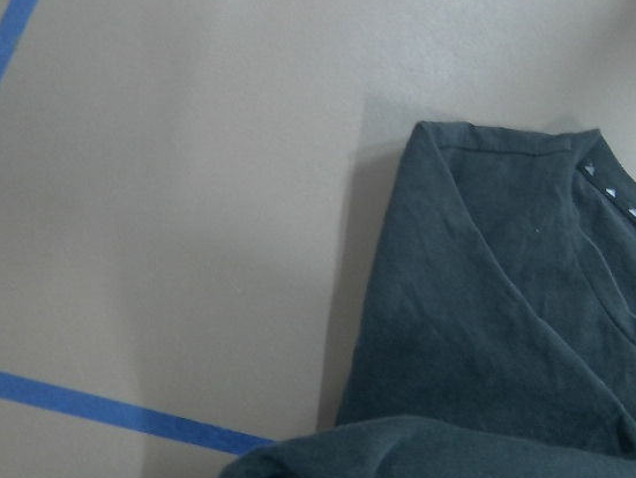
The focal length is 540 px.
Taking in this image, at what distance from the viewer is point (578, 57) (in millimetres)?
344

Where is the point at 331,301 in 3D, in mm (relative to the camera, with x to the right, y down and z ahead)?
(7, 32, 270)

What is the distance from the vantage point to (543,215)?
31.7cm

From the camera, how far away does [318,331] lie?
0.872ft

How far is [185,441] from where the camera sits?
0.24 meters

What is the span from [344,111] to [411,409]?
0.16m

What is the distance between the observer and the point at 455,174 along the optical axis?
11.85 inches

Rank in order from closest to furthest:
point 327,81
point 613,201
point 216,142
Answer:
point 216,142, point 327,81, point 613,201

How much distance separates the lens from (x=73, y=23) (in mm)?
243

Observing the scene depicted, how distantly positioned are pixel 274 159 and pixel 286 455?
13.8cm

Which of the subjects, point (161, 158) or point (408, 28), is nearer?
point (161, 158)

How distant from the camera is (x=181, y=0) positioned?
0.856 feet

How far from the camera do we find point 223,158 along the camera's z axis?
0.26 m

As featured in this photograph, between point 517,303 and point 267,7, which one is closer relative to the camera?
point 267,7

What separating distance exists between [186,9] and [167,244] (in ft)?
0.38

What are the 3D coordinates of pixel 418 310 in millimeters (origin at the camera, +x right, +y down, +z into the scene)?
(51, 36, 277)

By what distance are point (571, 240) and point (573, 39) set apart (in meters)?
0.13

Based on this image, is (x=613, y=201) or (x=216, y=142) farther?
(x=613, y=201)

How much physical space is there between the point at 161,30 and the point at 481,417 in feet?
0.84

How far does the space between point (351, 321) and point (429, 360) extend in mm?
45

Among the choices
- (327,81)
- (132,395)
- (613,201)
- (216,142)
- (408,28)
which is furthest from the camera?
(613,201)

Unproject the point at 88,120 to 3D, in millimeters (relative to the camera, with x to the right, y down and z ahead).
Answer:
(-104, -53, 240)

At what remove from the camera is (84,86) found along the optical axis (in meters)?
0.24
